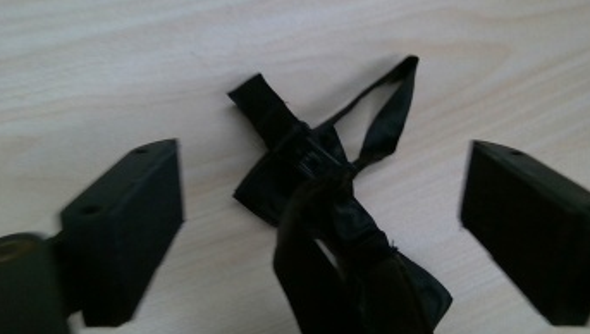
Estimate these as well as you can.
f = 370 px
- Please tell me the depth of the surface at (480, 296) as seen from the camera. [centimetres]
- 17.0 cm, roughly.
- What's the distance from my viewpoint to the surface at (544, 143), in centimetres?
- Estimated at 18.0 cm.
- Estimate how far from the lens the surface at (370, 142) is. [centimetres]
- Maybe 16.2 cm.
- Along the viewing direction, how far away is the surface at (382, 90), in centimetres?
- Roughly 16.6 cm from the viewpoint.
